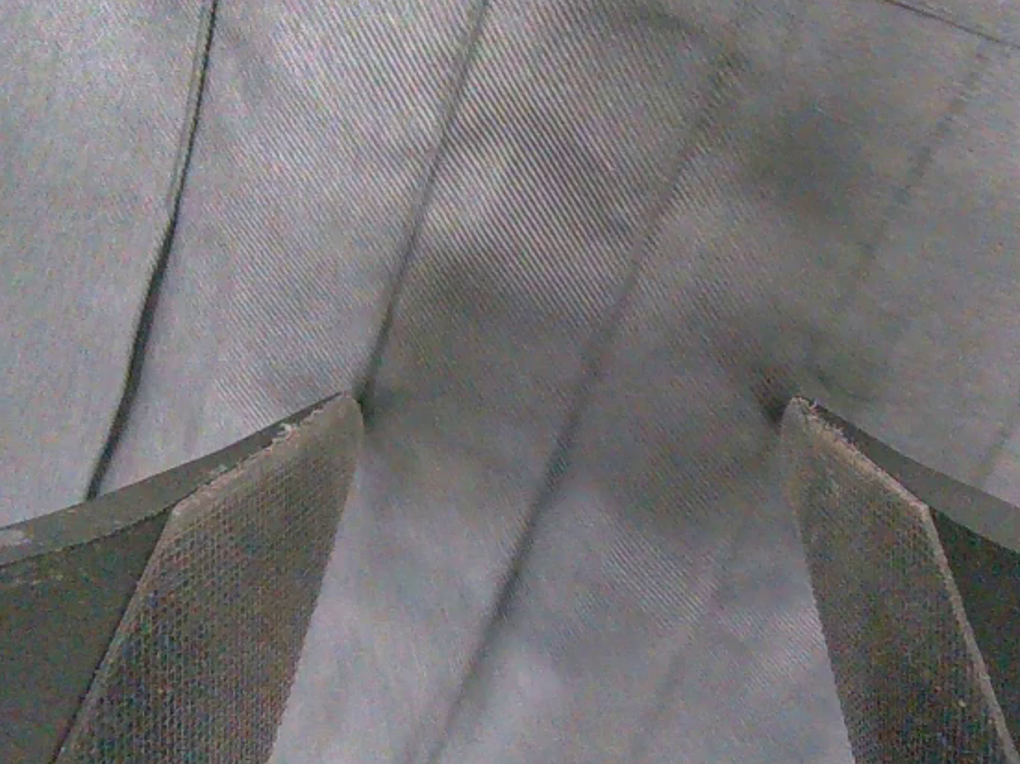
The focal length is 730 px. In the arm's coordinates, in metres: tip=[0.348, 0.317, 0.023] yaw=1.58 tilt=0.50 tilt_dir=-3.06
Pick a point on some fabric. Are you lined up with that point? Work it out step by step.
Fabric: at (587, 171)
Going straight down, the gripper lands at: (571, 399)
Error right in the picture ≈ 0.003 m
Error up in the picture ≈ 0.049 m
Picture right, in the arm's axes = (cos(yaw), sin(yaw)) = (cos(1.58), sin(1.58)) = (-0.009, 1.000)
Picture up, in the arm's axes = (-sin(yaw), cos(yaw)) = (-1.000, -0.009)
Move = error right * picture right + error up * picture up = 0.003 * (-0.009, 1.000) + 0.049 * (-1.000, -0.009) = (-0.049, 0.003) m
New position = tip + move = (0.348, 0.317) + (-0.049, 0.003) = (0.299, 0.320) m
Length of the move = sqrt((-0.049)^2 + 0.003^2) = 0.049 m
Lined up (within 0.02 m)? 0.049 >= 0.02, so no
